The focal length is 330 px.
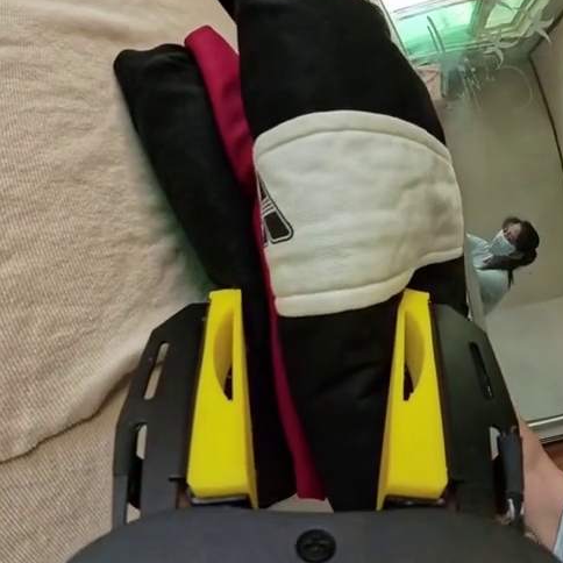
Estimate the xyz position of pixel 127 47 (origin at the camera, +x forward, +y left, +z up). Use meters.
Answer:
(0.198, 0.121, 0.176)

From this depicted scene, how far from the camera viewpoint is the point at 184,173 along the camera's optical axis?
0.551ft

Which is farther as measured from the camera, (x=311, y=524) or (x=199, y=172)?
(x=199, y=172)

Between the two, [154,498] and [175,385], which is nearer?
[154,498]

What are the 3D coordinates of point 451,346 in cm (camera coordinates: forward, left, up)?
(8.7, -5.0, -1.9)

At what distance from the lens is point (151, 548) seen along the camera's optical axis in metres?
0.044

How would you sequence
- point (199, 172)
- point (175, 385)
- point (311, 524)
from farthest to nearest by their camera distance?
1. point (199, 172)
2. point (175, 385)
3. point (311, 524)

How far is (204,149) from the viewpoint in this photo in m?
0.165

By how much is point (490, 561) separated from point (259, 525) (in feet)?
0.137

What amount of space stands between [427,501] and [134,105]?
0.770 ft

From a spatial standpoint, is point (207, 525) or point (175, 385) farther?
point (175, 385)

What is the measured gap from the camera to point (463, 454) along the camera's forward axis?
61mm

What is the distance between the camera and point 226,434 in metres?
0.072

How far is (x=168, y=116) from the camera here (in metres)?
0.169

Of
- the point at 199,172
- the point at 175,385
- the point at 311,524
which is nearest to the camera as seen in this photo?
the point at 311,524

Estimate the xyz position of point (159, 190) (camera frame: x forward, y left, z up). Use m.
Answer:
(0.203, 0.080, 0.059)

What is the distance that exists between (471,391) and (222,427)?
0.065m

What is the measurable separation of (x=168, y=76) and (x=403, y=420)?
0.211 meters

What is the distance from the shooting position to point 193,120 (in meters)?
0.166

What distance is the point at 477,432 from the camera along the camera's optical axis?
0.065 m

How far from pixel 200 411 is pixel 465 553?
6.7cm

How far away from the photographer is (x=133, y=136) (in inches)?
7.51

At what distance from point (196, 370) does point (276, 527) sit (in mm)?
50
